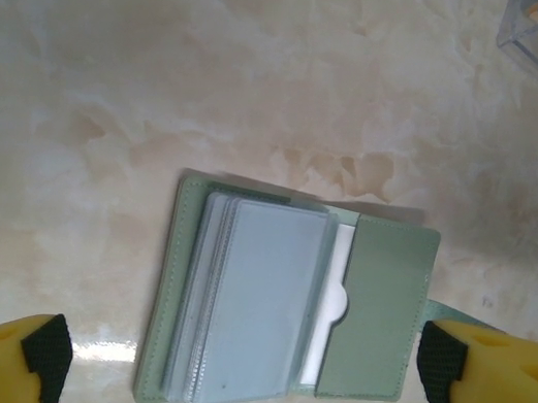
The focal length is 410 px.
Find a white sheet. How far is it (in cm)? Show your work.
Position in the image: (339, 290)
Endpoints: (311, 384), (352, 227)
Size in pixels = sqrt((352 - 311)^2 + (384 - 227)^2) = 162 px
Real size ≈ 9.3 cm
Depth = focal length * real size / size in pixels = 410 * 9.3 / 162 = 23.5 cm
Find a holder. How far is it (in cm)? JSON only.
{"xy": [377, 315], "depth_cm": 23.9}
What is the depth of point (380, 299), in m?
0.237
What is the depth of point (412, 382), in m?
0.272
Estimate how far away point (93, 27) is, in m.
0.154
